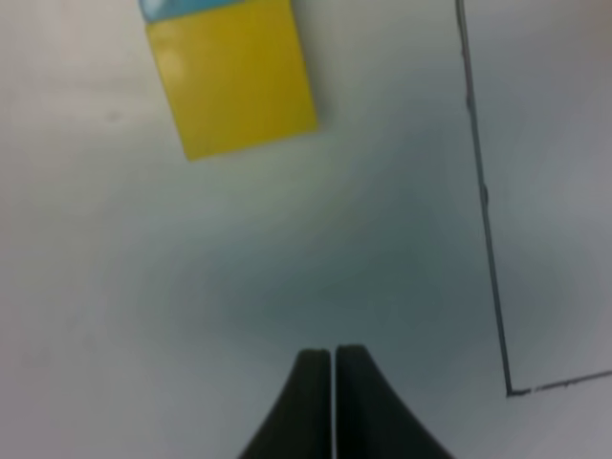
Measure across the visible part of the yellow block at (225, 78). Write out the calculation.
Actual size ≈ 4.1 cm
Endpoints: (166, 93), (302, 60)
Size in pixels = √((302 - 166)² + (93 - 60)²) = 140 px
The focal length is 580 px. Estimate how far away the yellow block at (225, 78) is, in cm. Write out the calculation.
Depth = focal length × actual size / size in pixels = 580 × 4.1 / 140 = 17.0 cm
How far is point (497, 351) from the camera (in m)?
0.249
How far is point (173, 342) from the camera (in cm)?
22.7
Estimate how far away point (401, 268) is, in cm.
23.2
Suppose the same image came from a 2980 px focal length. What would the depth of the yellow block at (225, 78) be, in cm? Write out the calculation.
Depth = focal length × actual size / size in pixels = 2980 × 4.1 / 140 = 87.3 cm
